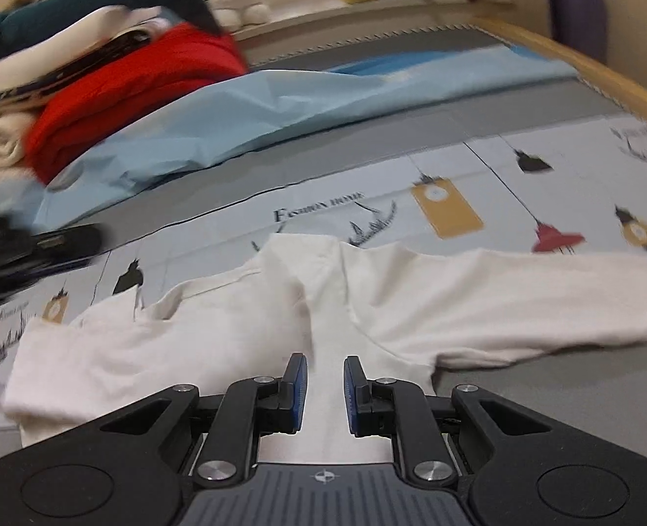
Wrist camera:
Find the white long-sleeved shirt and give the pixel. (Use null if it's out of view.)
(230, 321)
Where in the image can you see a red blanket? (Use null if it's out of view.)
(132, 91)
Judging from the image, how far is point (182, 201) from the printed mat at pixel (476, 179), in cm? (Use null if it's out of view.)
Somewhere around 46.7 centimetres.
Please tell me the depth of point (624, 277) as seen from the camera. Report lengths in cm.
It's 29.9 centimetres away.
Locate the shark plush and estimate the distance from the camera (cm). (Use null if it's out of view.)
null
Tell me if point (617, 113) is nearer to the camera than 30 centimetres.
no
